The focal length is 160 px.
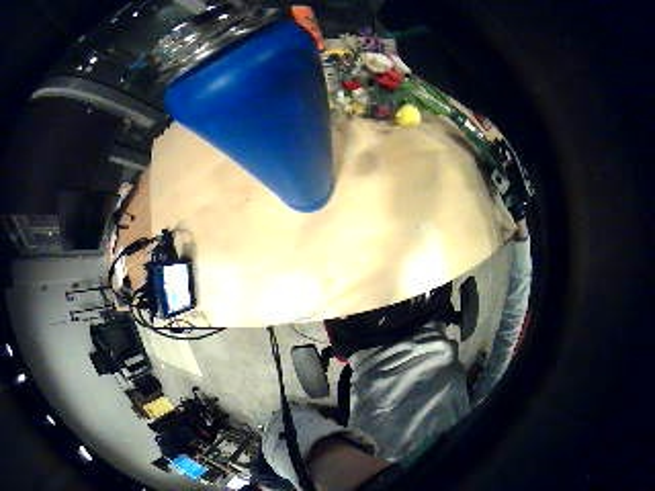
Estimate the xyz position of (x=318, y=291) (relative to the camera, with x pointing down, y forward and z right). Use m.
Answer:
(0.063, 0.233, 0.057)

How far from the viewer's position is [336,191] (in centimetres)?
21.4

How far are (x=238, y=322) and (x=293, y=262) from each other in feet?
0.547

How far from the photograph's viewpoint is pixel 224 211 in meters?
0.283

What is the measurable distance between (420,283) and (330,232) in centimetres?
15.5

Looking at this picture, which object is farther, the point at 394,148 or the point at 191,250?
the point at 191,250

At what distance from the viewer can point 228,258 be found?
288mm

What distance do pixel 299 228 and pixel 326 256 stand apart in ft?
0.189

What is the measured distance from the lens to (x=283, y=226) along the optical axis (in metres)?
0.244

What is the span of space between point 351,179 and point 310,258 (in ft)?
0.433

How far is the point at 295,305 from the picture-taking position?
9.72 inches

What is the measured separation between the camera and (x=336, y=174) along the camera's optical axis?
213 mm

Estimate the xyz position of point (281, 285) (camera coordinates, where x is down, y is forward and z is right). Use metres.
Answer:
(0.057, 0.253, 0.001)

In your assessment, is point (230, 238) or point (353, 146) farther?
point (230, 238)

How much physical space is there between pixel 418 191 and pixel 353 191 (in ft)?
0.324

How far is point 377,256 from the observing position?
0.657ft

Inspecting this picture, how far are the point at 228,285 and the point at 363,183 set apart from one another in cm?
28.7

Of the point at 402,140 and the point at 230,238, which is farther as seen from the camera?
the point at 230,238

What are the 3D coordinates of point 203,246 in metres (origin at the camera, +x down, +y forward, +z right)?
(-0.008, 0.309, -0.158)

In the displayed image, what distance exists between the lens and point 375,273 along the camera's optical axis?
0.203 m

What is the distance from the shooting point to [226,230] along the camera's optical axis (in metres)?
0.284
